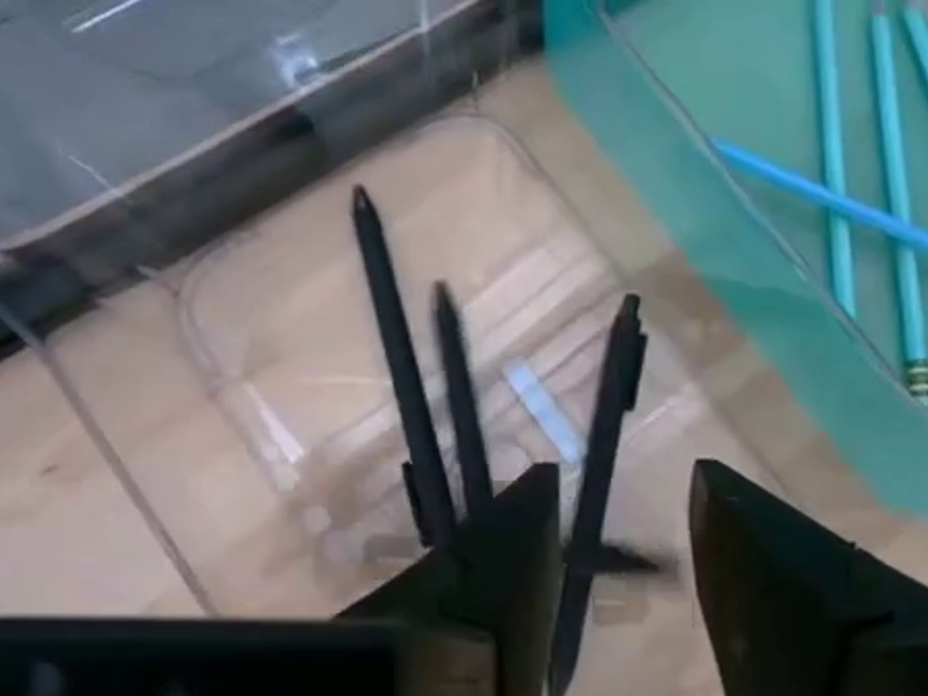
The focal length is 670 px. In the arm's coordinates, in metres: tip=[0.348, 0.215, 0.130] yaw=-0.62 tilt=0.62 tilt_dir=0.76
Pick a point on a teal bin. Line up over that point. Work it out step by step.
Teal bin: pixel (723, 249)
Spot straight below the gripper: (546, 531)
Offset right in the image ≈ 0.068 m
Offset up in the image ≈ 0.109 m
Image right, in the arm's axes = (cos(yaw), sin(yaw)) = (cos(-0.62), sin(-0.62)) = (0.814, -0.581)
Image up, in the arm's axes = (-sin(yaw), cos(yaw)) = (0.581, 0.814)
Move = offset right × image right + offset up × image up = 0.068 × (0.814, -0.581) + 0.109 × (0.581, 0.814) = (0.119, 0.049) m
Goal = tip + move = (0.348, 0.215) + (0.119, 0.049) = (0.467, 0.264) m
Distance to move = √(0.119² + 0.049²) = 0.129 m
Lined up to begin with (within 0.02 m)? 0.129 ≥ 0.02, so no
